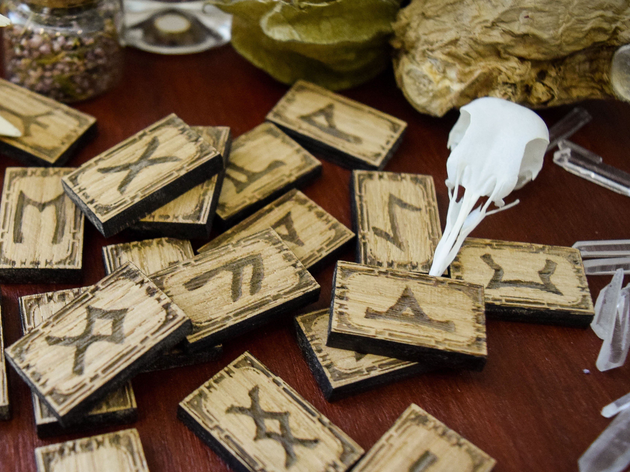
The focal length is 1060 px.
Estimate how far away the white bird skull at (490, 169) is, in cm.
26.6
